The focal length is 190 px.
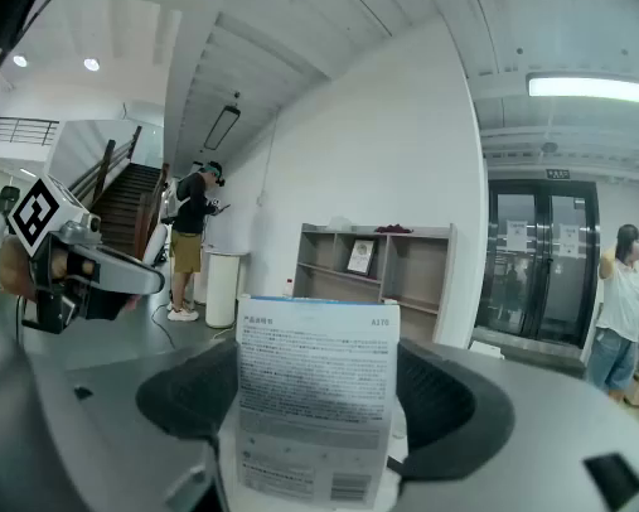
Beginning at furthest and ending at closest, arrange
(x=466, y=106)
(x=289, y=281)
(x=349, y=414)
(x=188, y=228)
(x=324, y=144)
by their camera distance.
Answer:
(x=188, y=228) > (x=324, y=144) > (x=289, y=281) > (x=466, y=106) > (x=349, y=414)

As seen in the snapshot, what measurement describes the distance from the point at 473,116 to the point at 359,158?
659 millimetres

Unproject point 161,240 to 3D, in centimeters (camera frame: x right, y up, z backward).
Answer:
(-146.3, 13.9, -145.9)

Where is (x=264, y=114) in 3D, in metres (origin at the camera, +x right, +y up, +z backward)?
(-0.723, 1.859, -2.081)

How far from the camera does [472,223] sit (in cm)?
64.0

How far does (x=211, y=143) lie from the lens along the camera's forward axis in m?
2.25

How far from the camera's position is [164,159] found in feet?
9.99

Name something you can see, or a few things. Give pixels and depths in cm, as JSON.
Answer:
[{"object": "small box", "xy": [316, 385], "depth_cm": 8.0}]

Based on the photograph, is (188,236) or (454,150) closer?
(454,150)

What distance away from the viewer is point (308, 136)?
1.50 m

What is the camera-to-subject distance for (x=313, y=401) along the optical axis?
8.1 centimetres

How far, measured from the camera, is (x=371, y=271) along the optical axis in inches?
37.74

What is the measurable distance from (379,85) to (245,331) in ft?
5.01

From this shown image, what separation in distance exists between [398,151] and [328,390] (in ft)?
3.60

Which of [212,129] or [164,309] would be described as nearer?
[164,309]

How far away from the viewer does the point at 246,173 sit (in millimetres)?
2486

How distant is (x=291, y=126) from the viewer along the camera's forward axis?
5.625 feet

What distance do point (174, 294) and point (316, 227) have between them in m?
1.54
